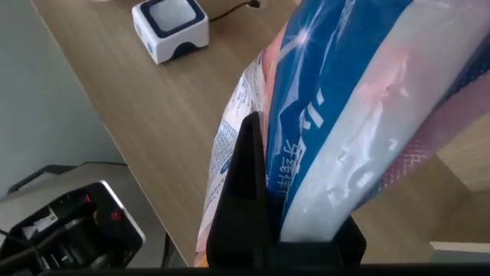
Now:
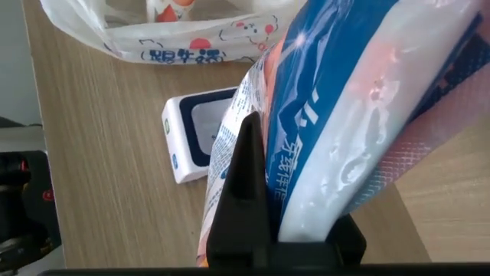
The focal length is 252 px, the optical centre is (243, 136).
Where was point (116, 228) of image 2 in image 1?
[128, 108]
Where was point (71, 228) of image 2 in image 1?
[100, 112]
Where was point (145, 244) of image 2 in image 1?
[149, 113]
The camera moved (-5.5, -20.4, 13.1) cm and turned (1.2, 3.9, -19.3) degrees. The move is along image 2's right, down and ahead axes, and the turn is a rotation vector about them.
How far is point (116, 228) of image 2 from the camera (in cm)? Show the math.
Same point in image 1: (128, 108)
Lens distortion: small
Without the rotation = (128, 108) rotated by (-1.2, -3.9, 19.3) degrees = (123, 72)
Disparity in y = 72 - 228 = -156 px
Pixels from centre = 72 - 136 = -64 px
Depth = (focal length * move down - pixels from centre * move ahead) / disparity = (252 * (-20.4) - (-64) * 13.1) / (-156) = (-5140.8 - (-838.4)) / (-156) = -4302.4 / (-156) = 27.6 cm
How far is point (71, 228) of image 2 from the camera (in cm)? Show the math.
Same point in image 1: (100, 112)
Lens distortion: small
Without the rotation = (100, 112) rotated by (-1.2, -3.9, 19.3) degrees = (93, 66)
Disparity in y = 66 - 228 = -162 px
Pixels from centre = 66 - 136 = -70 px
Depth = (focal length * move down - pixels from centre * move ahead) / disparity = (252 * (-20.4) - (-70) * 13.1) / (-162) = (-5140.8 - (-917)) / (-162) = -4223.8 / (-162) = 26.1 cm
